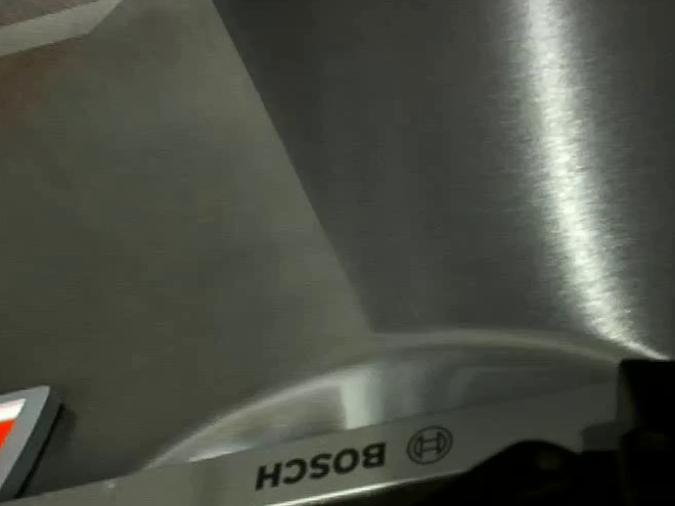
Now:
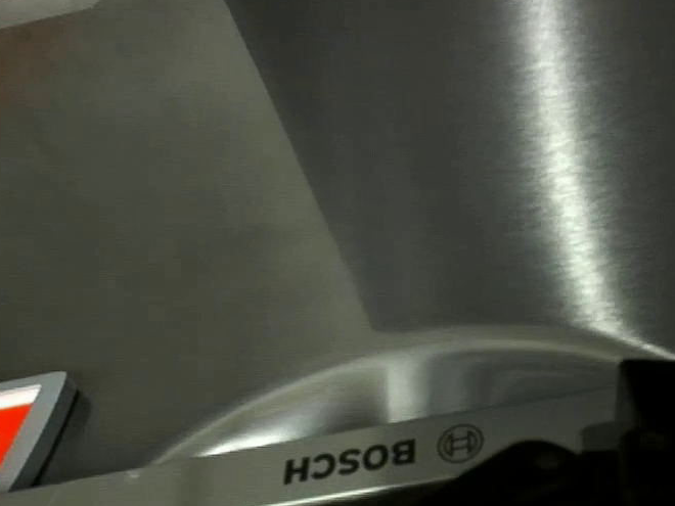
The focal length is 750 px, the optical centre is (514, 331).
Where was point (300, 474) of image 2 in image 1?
[271, 480]
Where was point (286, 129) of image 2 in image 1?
[275, 143]
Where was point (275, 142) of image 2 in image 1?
[263, 156]
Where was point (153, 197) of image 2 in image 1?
[143, 214]
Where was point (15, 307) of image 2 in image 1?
[6, 324]
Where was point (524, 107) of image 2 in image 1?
[507, 114]
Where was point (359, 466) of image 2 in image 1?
[329, 470]
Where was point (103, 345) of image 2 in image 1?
[90, 359]
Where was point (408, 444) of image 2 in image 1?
[378, 447]
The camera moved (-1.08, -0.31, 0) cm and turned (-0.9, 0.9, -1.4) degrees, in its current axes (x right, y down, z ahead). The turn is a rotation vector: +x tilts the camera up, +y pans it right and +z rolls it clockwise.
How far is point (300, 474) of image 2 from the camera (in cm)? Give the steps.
In image 1: (271, 480)
Lens distortion: small
Without the rotation = (271, 480) rotated by (0.9, -0.9, 1.4) degrees = (255, 462)
Shift in x = 255 - 300 = -45 px
Pixels from centre = 255 - 514 = -259 px
Depth = (focal length · move right - pixels from centre · move ahead) / shift = (750 · (-1.08) - (-259) · 0) / (-45) = (-810 - 0) / (-45) = -810 / (-45) = 18.0 cm
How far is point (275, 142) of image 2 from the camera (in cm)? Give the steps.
In image 1: (263, 156)
Lens distortion: small
Without the rotation = (263, 156) rotated by (0.9, -0.9, 1.4) degrees = (253, 136)
Shift in x = 253 - 275 = -22 px
Pixels from centre = 253 - 514 = -261 px
Depth = (focal length · move right - pixels from centre · move ahead) / shift = (750 · (-1.08) - (-261) · 0) / (-22) = (-810 - 0) / (-22) = -810 / (-22) = 36.8 cm
